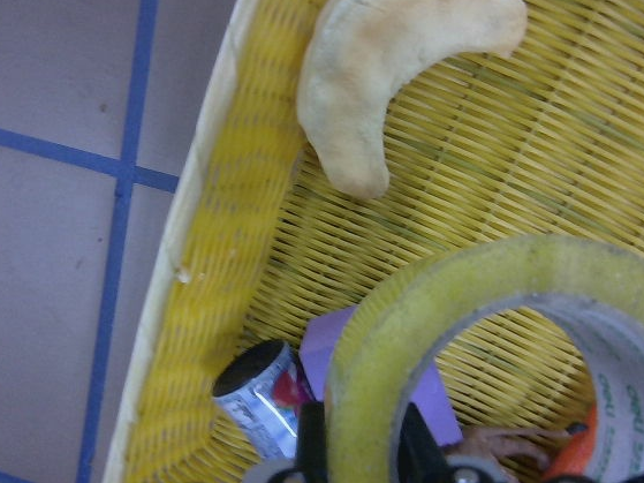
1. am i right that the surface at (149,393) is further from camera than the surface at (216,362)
no
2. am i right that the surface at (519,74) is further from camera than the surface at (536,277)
yes
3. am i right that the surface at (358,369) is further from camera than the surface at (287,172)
no
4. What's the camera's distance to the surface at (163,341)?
about 25.1 cm
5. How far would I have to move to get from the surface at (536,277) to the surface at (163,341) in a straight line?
about 17.9 cm
